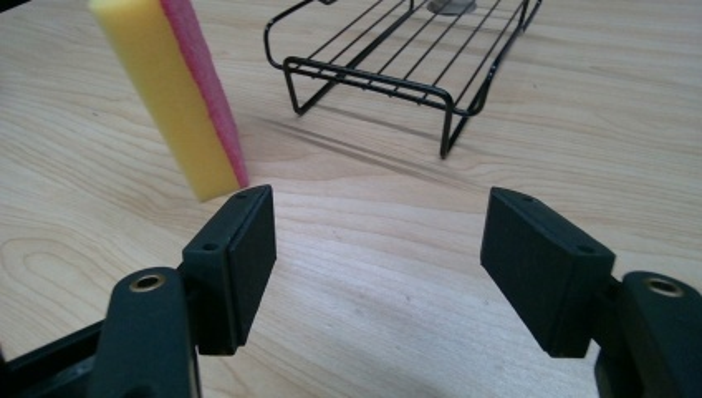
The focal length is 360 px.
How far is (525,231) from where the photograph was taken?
8.2 centimetres

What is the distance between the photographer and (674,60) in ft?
0.87

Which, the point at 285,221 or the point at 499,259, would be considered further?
the point at 285,221

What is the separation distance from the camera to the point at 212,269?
6.8cm

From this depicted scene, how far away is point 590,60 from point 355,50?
187mm

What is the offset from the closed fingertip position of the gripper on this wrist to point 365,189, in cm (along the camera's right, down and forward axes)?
(-0.1, -1.1, 9.1)

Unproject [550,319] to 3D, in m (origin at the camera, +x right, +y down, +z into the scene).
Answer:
(0.041, 0.025, 0.074)

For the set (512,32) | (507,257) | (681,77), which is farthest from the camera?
(512,32)

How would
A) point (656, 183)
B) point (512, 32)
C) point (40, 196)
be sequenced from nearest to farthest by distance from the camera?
1. point (656, 183)
2. point (40, 196)
3. point (512, 32)

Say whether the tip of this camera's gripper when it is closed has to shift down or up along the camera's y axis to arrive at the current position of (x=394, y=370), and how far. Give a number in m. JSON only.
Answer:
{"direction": "down", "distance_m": 0.060}

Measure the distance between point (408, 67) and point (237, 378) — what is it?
0.25 metres

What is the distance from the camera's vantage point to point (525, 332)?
0.475 feet

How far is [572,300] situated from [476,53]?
0.897 feet

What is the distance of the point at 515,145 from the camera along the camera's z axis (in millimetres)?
218

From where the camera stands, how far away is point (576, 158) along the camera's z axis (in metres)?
0.21

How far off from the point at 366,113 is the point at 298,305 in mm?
145

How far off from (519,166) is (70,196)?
0.27 metres

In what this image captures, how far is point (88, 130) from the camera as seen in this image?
26.8 cm

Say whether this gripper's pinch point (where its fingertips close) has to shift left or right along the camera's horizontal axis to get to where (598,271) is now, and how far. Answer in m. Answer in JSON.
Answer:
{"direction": "right", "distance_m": 0.038}

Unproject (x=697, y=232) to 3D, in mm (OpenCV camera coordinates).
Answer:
(163, 16, 168)

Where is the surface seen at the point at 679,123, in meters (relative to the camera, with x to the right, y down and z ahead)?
(0.201, -0.046, 0.218)

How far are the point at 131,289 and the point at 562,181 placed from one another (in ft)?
0.67

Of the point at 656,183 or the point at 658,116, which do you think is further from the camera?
the point at 658,116

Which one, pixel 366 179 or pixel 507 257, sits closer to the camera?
pixel 507 257

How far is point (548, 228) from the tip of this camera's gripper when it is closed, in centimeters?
4.9

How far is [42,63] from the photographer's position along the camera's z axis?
0.35m

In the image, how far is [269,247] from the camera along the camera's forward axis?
0.10 m
